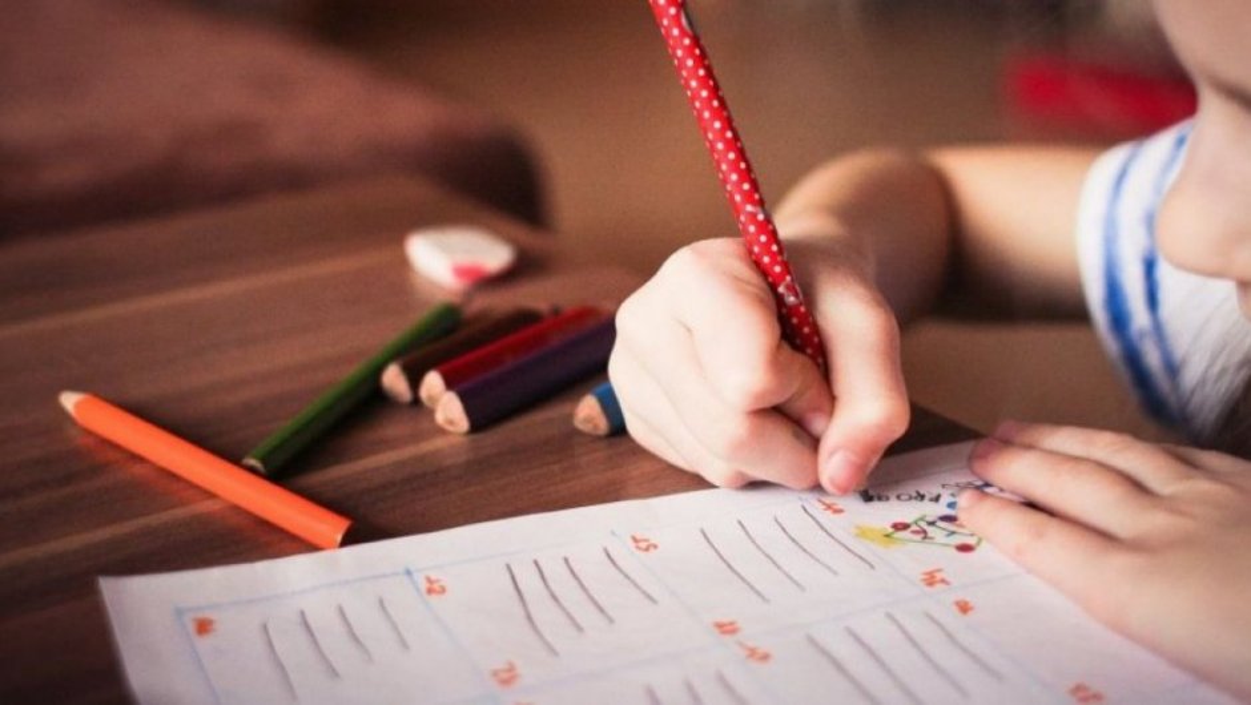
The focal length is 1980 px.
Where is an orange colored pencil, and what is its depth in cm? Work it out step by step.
Pixel: (206, 471)
Opposite edges: (60, 397), (342, 538)
Size in the image = √((342 - 60)² + (538 - 397)²) = 315 px
Physical size ≈ 7.9 cm
Depth = focal length × physical size / size in the image = 1980 × 7.9 / 315 = 49.7 cm
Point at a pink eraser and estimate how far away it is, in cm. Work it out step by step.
Pixel: (458, 254)
Opposite edges: (405, 252), (515, 258)
Size in the image = √((515 - 405)² + (258 - 252)²) = 110 px
Physical size ≈ 3.6 cm
Depth = focal length × physical size / size in the image = 1980 × 3.6 / 110 = 64.8 cm
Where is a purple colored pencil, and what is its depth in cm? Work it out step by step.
Pixel: (526, 379)
Opposite edges: (438, 423), (615, 337)
Size in the image = √((615 - 438)² + (423 - 337)²) = 197 px
Physical size ≈ 5.4 cm
Depth = focal length × physical size / size in the image = 1980 × 5.4 / 197 = 54.3 cm
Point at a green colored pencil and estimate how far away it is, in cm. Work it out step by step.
Pixel: (348, 391)
Opposite edges: (252, 468), (457, 306)
Size in the image = √((457 - 252)² + (468 - 306)²) = 261 px
Physical size ≈ 7.0 cm
Depth = focal length × physical size / size in the image = 1980 × 7.0 / 261 = 53.1 cm
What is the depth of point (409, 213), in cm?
71.0
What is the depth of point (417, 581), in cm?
45.5
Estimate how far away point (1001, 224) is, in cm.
67.9
